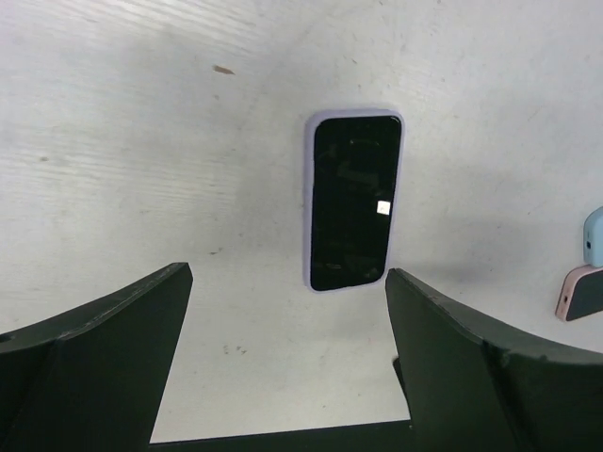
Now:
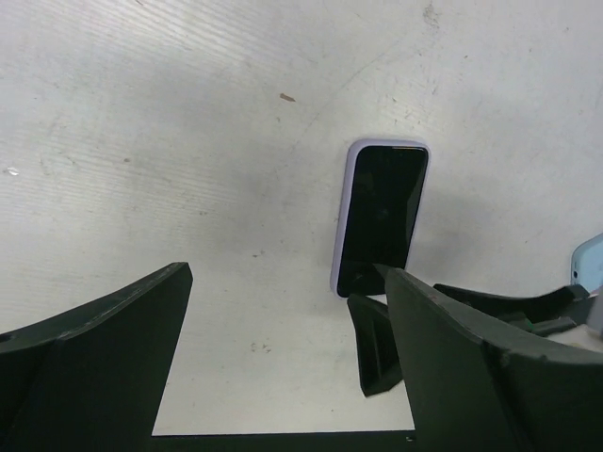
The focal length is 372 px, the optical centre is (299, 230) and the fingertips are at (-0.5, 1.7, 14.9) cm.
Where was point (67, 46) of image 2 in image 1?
out of view
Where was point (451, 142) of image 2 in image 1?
[430, 106]
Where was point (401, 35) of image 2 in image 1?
out of view
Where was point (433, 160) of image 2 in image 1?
[409, 129]
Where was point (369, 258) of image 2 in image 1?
[343, 247]
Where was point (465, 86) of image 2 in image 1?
[442, 37]
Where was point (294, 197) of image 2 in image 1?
[248, 185]
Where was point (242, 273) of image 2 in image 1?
[201, 273]
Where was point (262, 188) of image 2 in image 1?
[209, 178]
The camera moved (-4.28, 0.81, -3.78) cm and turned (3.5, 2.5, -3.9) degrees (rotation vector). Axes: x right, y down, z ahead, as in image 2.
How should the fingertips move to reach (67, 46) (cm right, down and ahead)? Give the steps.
Same point in image 1: out of view, so can't triangulate
Depth ~ 22.3 cm
Right of the camera ~ -14.2 cm
Down from the camera ~ -11.2 cm
From the fingertips = (right, down, depth) - fingertips = (-14.2, -11.2, 22.3) - (-0.5, 1.7, 14.9) = (-13.7, -12.9, 7.4) cm
Between the fingers? no
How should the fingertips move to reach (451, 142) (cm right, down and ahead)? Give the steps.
Same point in image 1: (430, 106)
Lens distortion: small
Without the rotation = (430, 106) rotated by (-3.5, -2.5, 3.9) degrees = (417, 141)
Shift in x = 417 - 451 = -34 px
Pixels from centre = 417 - 299 = 118 px
Depth = (focal length * move right - pixels from centre * move ahead) / shift = (372 * (-4.28) - 118 * (-3.78)) / (-34) = (-1592.16 - (-446.04)) / (-34) = -1146.12 / (-34) = 33.7 cm
Right of the camera = (x - centre x) * depth / focal length = (451 - 299) * 33.7 / 372 = 13.8 cm
Down from the camera = (y - centre y) * depth / focal length = (142 - 230) * 33.7 / 372 = -8.0 cm
From the fingertips = (right, down, depth) - fingertips = (13.8, -8.0, 33.7) - (-0.5, 1.7, 14.9) = (14.3, -9.7, 18.8) cm
Between the fingers? no
